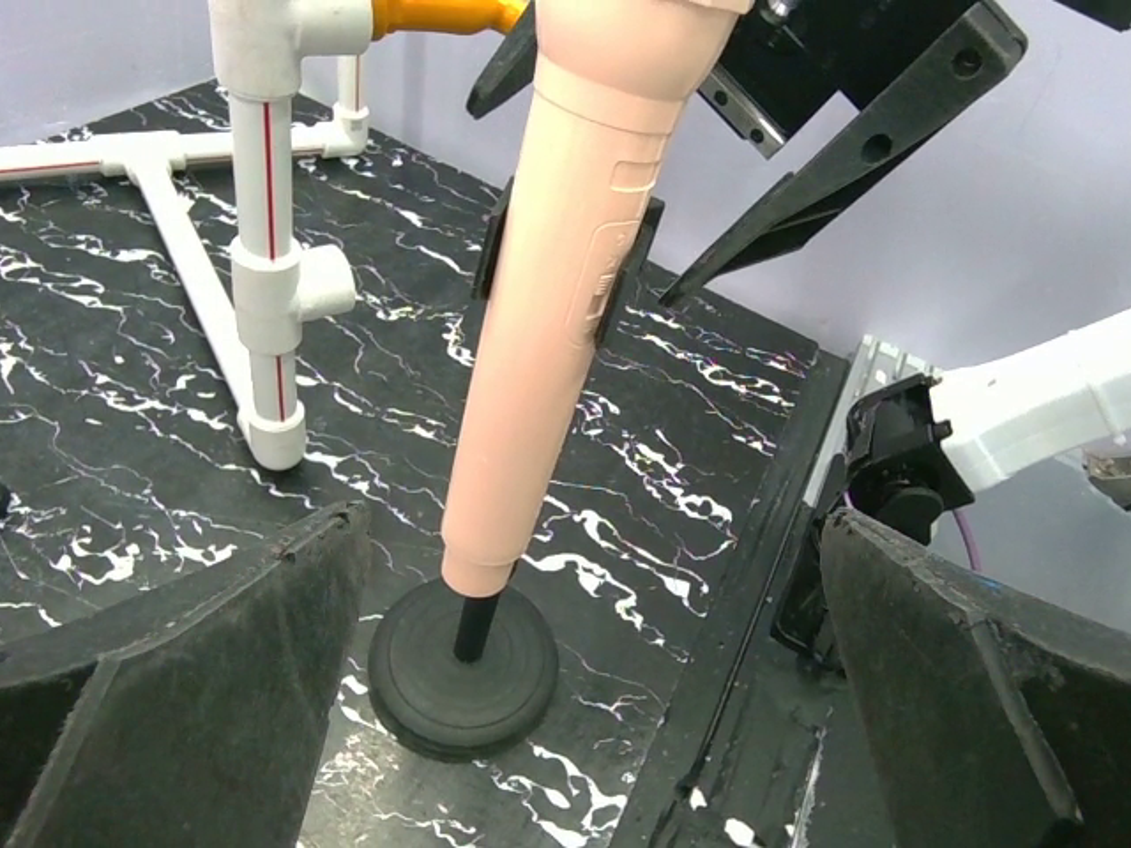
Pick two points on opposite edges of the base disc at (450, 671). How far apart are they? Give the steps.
Actual span ≈ 10.6 cm
Endpoints: (368, 661), (555, 684)
Span in the image = √((555 - 368)² + (684 - 661)²) = 188 px
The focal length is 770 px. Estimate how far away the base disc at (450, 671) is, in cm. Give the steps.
Distance = focal length × actual span / span in the image = 770 × 10.6 / 188 = 43.4 cm
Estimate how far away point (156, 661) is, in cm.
8.0
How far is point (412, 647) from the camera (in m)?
0.431
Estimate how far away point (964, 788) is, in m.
0.092
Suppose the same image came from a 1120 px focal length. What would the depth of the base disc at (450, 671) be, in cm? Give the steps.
Distance = focal length × actual span / span in the image = 1120 × 10.6 / 188 = 63.1 cm
